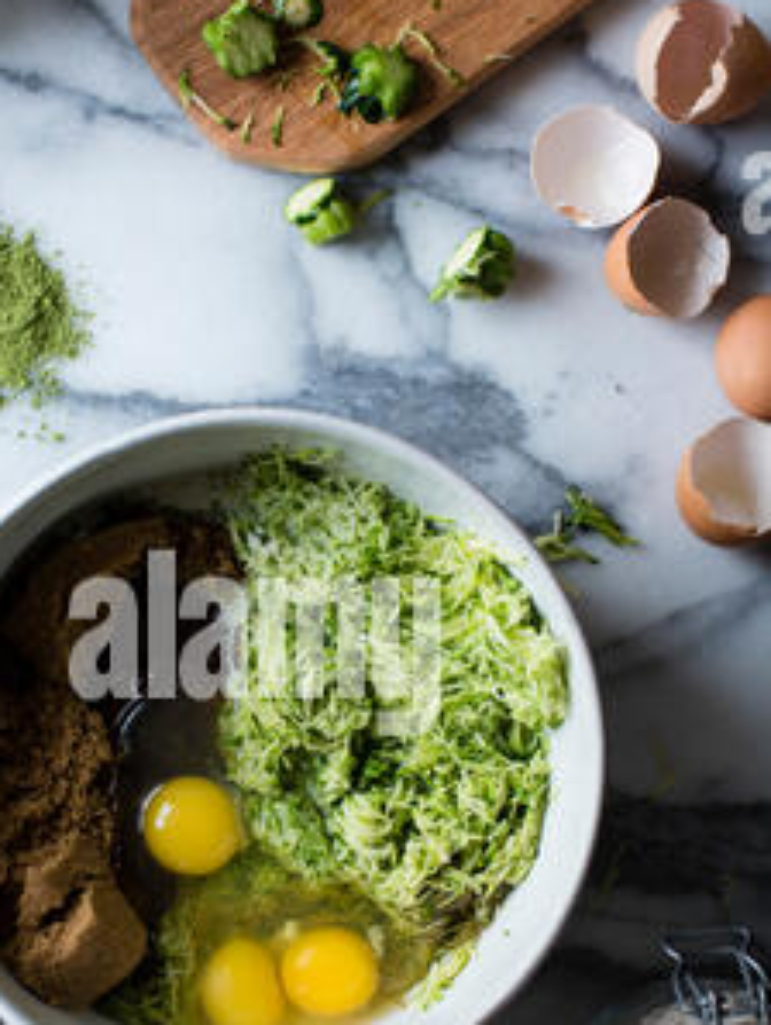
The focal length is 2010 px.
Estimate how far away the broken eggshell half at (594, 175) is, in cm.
74.7
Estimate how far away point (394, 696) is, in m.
0.712
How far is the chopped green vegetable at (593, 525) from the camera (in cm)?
75.1
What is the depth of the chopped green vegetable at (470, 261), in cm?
74.3
